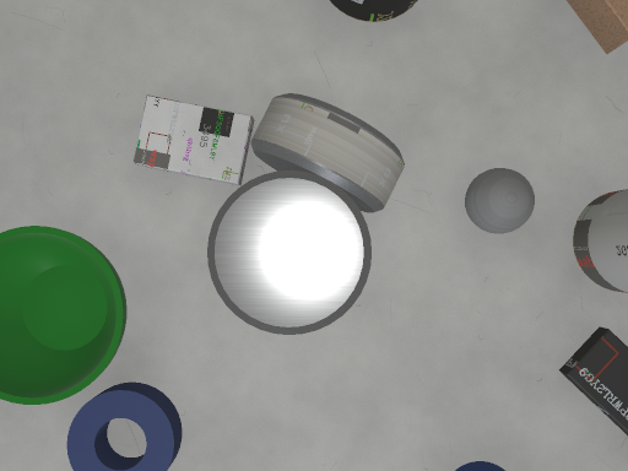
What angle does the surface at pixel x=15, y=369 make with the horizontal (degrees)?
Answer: 60
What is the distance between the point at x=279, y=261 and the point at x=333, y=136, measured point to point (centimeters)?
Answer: 7.1
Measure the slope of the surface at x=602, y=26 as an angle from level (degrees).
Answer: 90
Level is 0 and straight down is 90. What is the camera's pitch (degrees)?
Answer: 88
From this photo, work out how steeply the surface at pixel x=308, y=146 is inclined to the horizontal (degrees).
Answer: 11
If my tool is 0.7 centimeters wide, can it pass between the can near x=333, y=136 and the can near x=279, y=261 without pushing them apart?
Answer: no
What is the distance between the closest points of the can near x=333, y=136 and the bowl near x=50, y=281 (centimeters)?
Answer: 10.6
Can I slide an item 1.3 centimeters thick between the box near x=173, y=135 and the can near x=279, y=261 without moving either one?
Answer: yes
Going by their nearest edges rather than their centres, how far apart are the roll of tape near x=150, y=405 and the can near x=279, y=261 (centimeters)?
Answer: 9.0
